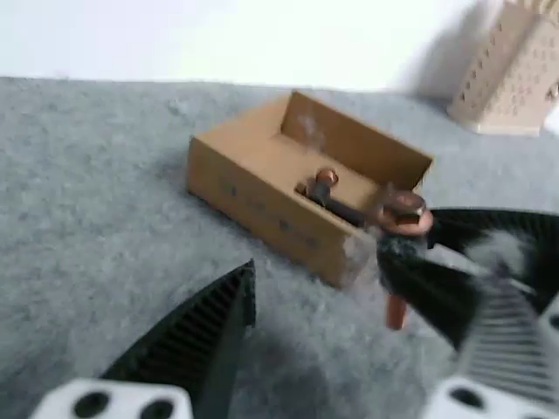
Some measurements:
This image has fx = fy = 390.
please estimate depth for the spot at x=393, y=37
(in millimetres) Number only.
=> 531
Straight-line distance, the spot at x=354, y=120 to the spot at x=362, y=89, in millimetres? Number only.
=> 221
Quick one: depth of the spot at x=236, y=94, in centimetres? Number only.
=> 41
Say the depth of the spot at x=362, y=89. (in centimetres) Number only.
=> 57
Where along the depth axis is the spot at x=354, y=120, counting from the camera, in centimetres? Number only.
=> 37
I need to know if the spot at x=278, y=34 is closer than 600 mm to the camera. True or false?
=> true
